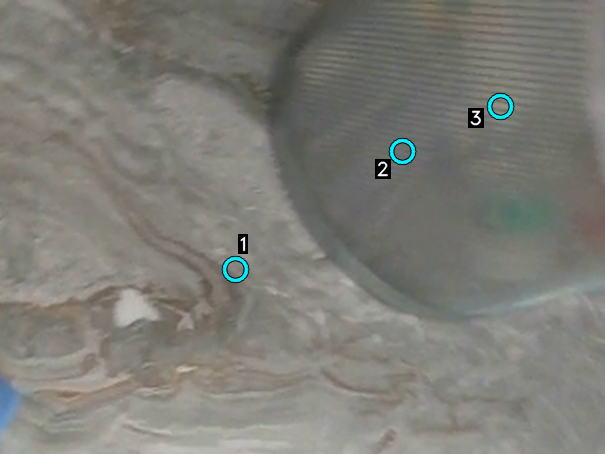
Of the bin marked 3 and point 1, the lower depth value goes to the bin marked 3.
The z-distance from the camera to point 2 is 35.8 cm.
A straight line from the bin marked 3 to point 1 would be 15.5 cm long.
